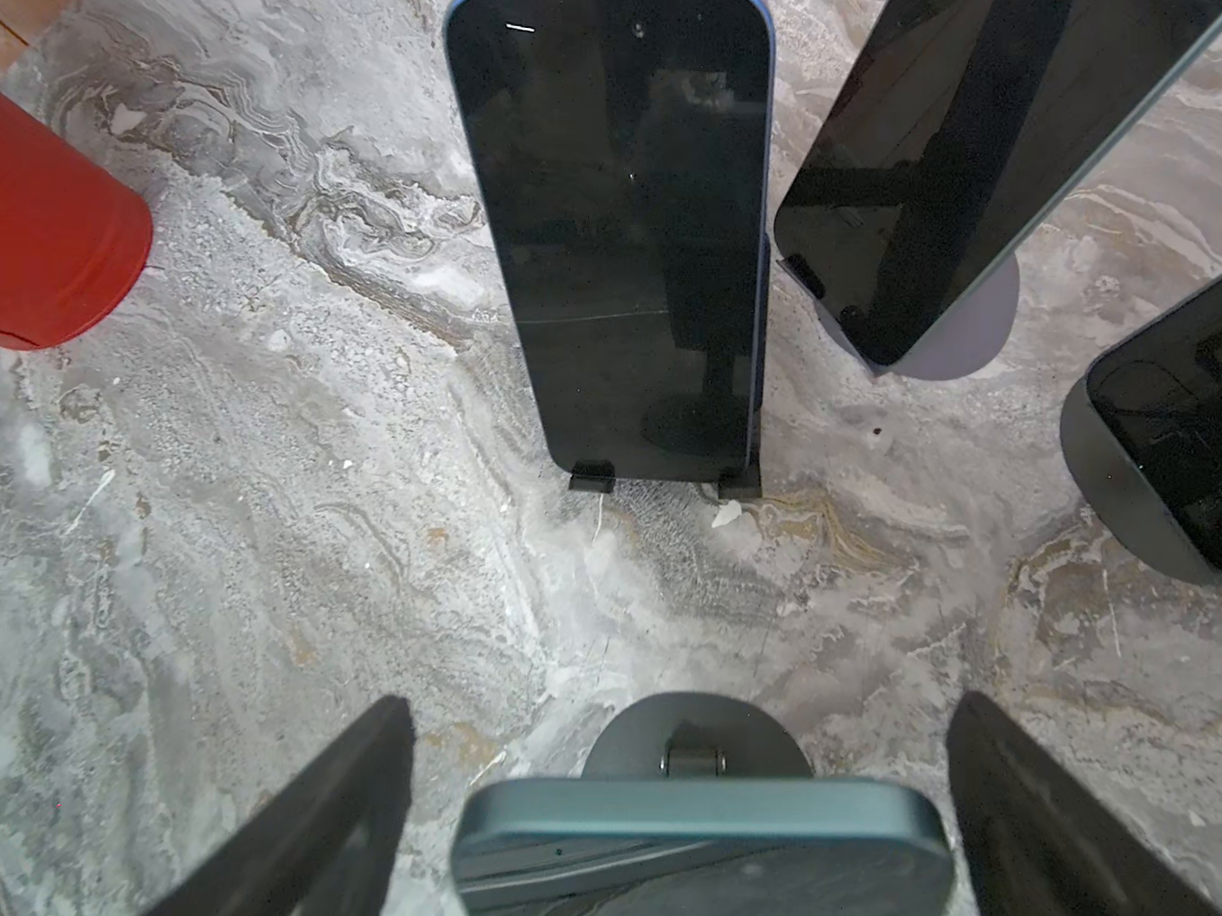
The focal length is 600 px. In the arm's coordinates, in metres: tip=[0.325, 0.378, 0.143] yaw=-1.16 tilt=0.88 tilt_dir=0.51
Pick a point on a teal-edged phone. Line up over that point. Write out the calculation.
Teal-edged phone: pixel (700, 837)
Where the gripper would land: (714, 689)
Offset right in the picture ≈ 0.005 m, ignoring height (the point only appears left of the landing spot because of the viewpoint)
Offset up in the picture ≈ -0.011 m
Picture right, in the arm's axes = (cos(yaw), sin(yaw)) = (cos(-1.16), sin(-1.16)) = (0.399, -0.917)
Picture up, in the arm's axes = (-sin(yaw), cos(yaw)) = (0.917, 0.399)
Move = offset right × picture right + offset up × picture up = 0.005 × (0.399, -0.917) + (-0.011) × (0.917, 0.399) = (-0.008, -0.009) m
New position = tip + move = (0.325, 0.378) + (-0.008, -0.009) = (0.317, 0.369) m
Length of the move = √((-0.008)² + (-0.009)²) = 0.012 m
Lined up already (within 0.02 m)? 0.012 < 0.02, so yes
